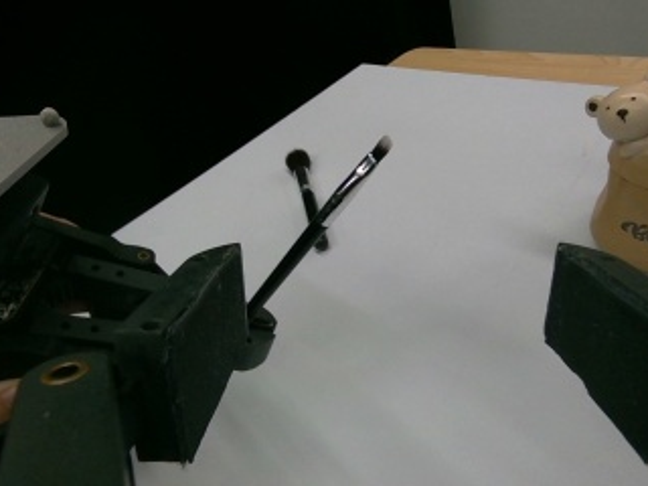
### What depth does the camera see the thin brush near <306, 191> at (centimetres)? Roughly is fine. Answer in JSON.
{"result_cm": 39}

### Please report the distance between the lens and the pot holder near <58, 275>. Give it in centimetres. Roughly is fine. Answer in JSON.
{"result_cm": null}

